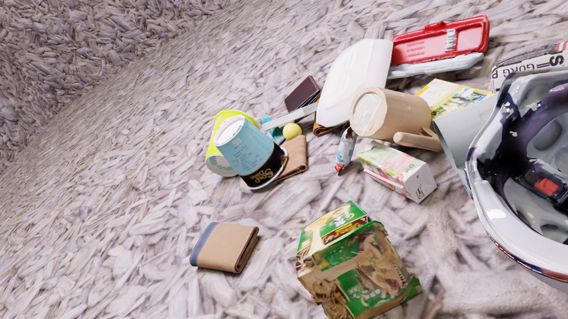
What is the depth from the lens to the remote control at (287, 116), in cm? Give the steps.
Opposite edges: (261, 129), (317, 106)
Actual size across the view ~ 13.3 cm
Size in the image = sqrt((317 - 261)**2 + (129 - 106)**2) = 61 px
Focal length ~ 410 px
Depth = focal length * actual size / size in the image = 410 * 13.3 / 61 = 89.4 cm
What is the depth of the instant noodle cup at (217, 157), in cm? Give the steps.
Opposite edges: (242, 111), (213, 172)
Actual size across the view ~ 15.2 cm
Size in the image = sqrt((242 - 213)**2 + (172 - 111)**2) = 68 px
Depth = focal length * actual size / size in the image = 410 * 15.2 / 68 = 91.6 cm
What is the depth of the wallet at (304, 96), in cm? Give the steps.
Opposite edges: (287, 111), (317, 83)
Actual size across the view ~ 9.7 cm
Size in the image = sqrt((317 - 287)**2 + (111 - 83)**2) = 41 px
Depth = focal length * actual size / size in the image = 410 * 9.7 / 41 = 97.0 cm
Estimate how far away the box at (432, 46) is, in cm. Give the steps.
Opposite edges: (391, 56), (488, 40)
Actual size across the view ~ 19.3 cm
Size in the image = sqrt((488 - 391)**2 + (56 - 40)**2) = 98 px
Depth = focal length * actual size / size in the image = 410 * 19.3 / 98 = 80.7 cm
